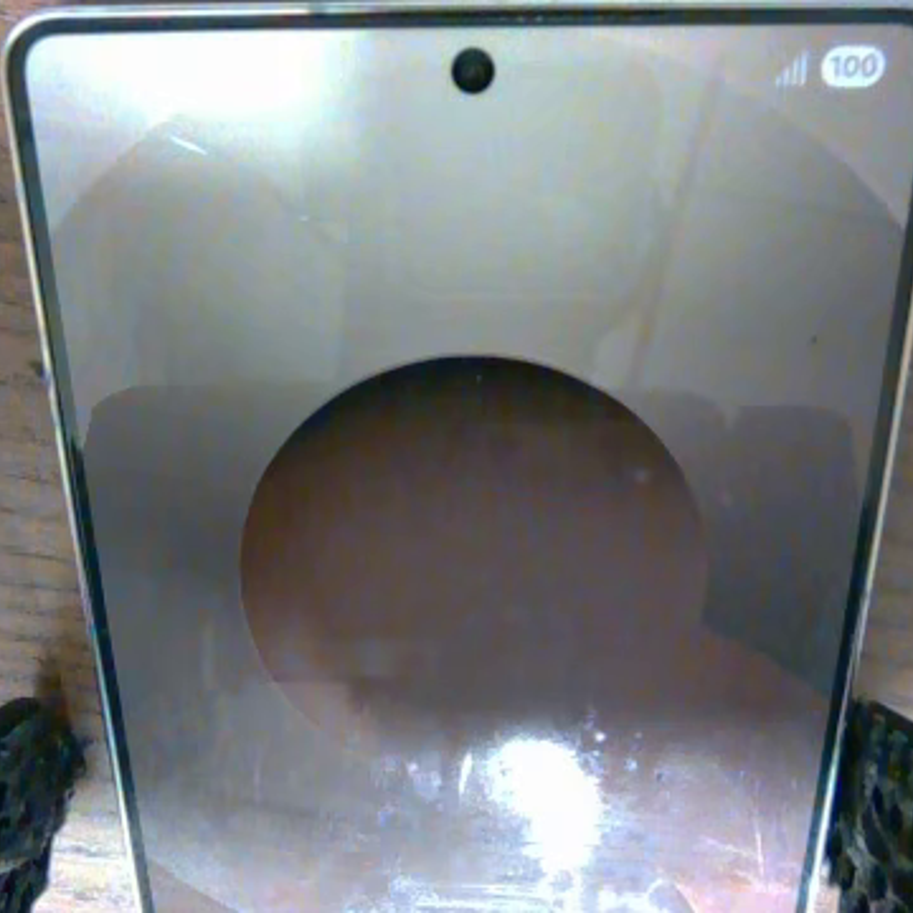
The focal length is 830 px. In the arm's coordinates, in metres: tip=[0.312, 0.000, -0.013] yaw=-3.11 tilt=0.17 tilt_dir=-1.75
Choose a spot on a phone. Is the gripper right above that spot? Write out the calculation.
Phone: at (478, 254)
Where the gripper would land: (439, 749)
Gap right in the image ~ 0.003 m
Gap up in the image ~ 0.056 m
Image right, in the arm's axes = (cos(yaw), sin(yaw)) = (cos(-3.11), sin(-3.11)) = (-1.000, -0.032)
Image up, in the arm's axes = (-sin(yaw), cos(yaw)) = (0.032, -1.000)
Move = gap right * image right + gap up * image up = 0.003 * (-1.000, -0.032) + 0.056 * (0.032, -1.000) = (-0.001, -0.056) m
New position = tip + move = (0.312, 0.000) + (-0.001, -0.056) = (0.311, -0.056) m
Distance to move = sqrt((-0.001)**2 + (-0.056)**2) = 0.056 m
Lined up (within 0.02 m)? 0.056 >= 0.02, so no
